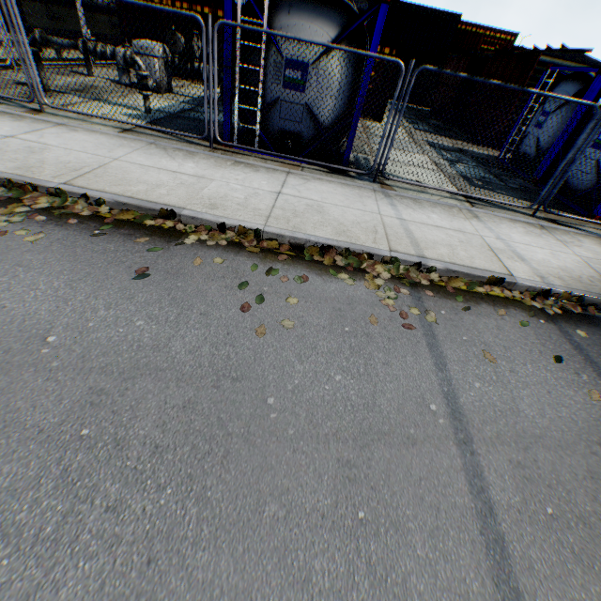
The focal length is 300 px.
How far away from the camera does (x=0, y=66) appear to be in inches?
354

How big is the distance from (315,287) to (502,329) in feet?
7.89

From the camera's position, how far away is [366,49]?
5.85 metres

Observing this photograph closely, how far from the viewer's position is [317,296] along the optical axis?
363 centimetres

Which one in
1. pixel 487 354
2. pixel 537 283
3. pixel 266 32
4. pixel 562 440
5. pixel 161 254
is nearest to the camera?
pixel 562 440

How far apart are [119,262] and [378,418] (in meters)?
3.25

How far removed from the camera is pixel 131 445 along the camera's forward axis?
2.03 metres

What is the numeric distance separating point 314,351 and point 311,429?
79 cm

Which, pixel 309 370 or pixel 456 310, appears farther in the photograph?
pixel 456 310

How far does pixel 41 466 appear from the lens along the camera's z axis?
186 cm

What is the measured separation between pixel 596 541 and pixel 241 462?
250 cm

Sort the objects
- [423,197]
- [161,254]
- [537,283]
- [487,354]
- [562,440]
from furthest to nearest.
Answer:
[423,197] > [537,283] > [161,254] > [487,354] > [562,440]

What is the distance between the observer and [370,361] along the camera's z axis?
9.77 feet

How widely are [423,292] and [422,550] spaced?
2923 mm

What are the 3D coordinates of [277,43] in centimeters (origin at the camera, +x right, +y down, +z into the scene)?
(-42, -472, 553)

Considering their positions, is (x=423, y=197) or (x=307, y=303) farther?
(x=423, y=197)

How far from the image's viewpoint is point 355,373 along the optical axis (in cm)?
283

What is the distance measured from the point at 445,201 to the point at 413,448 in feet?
19.6

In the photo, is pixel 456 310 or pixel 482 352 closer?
pixel 482 352

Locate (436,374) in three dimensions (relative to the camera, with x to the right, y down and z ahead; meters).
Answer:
(1.35, 0.73, 2.99)

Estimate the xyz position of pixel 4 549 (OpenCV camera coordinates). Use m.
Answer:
(-1.53, 1.29, 1.56)

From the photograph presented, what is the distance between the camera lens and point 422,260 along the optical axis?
4.36 metres

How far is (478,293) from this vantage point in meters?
4.31
